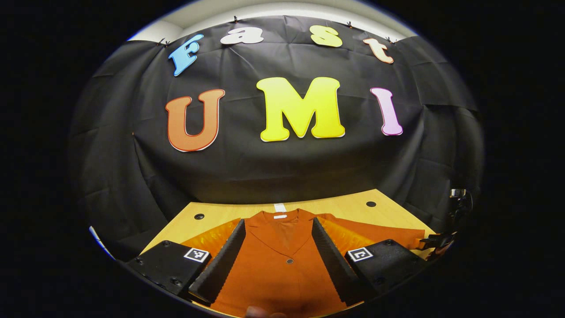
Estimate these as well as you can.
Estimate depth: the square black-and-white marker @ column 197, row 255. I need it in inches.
2.3
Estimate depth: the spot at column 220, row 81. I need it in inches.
20.5
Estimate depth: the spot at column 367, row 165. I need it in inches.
25.0
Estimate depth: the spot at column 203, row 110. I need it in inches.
21.4
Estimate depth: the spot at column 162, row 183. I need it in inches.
23.9
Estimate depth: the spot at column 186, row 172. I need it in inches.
23.3
